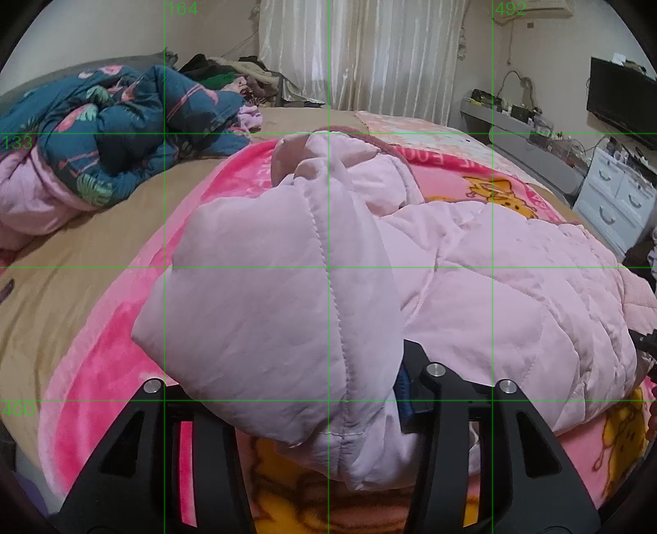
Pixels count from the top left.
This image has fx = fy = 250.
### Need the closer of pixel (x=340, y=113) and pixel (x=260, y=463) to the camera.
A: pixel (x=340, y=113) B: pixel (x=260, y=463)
B

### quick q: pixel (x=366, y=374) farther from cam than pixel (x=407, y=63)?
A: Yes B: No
B

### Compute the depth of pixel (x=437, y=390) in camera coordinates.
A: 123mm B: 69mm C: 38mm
B

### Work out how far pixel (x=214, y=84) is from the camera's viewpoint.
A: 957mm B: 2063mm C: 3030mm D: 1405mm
D

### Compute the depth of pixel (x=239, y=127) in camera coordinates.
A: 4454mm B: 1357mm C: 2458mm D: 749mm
D

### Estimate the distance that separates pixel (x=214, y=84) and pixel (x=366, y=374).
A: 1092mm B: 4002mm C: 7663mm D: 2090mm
D

